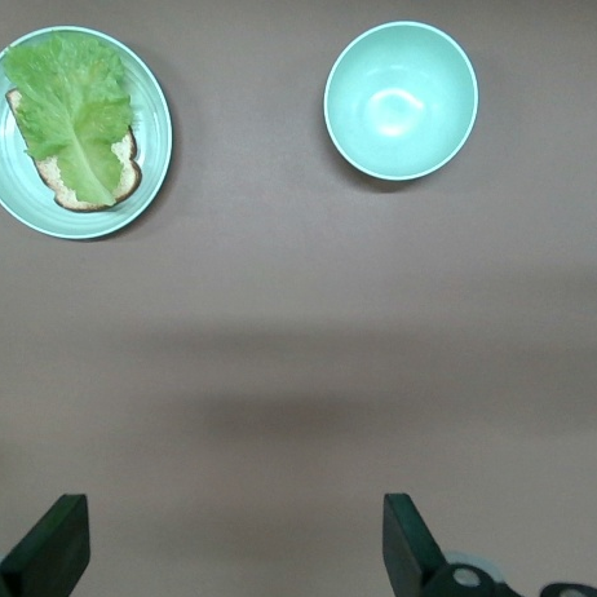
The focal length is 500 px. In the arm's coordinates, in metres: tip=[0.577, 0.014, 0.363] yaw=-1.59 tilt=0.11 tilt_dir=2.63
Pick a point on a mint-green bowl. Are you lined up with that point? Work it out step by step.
Mint-green bowl: at (401, 89)
Spot straight below the gripper: (277, 310)
Error right in the picture ~ 0.123 m
Error up in the picture ~ 0.215 m
Picture right, in the arm's axes = (cos(yaw), sin(yaw)) = (cos(-1.59), sin(-1.59)) = (-0.019, -1.000)
Picture up, in the arm's axes = (-sin(yaw), cos(yaw)) = (1.000, -0.019)
Move = error right * picture right + error up * picture up = 0.123 * (-0.019, -1.000) + 0.215 * (1.000, -0.019) = (0.213, -0.127) m
Target = tip + move = (0.577, 0.014) + (0.213, -0.127) = (0.790, -0.113) m
Length of the move = sqrt(0.213**2 + (-0.127)**2) = 0.248 m
Lined up (within 0.02 m)? 0.248 >= 0.02, so no
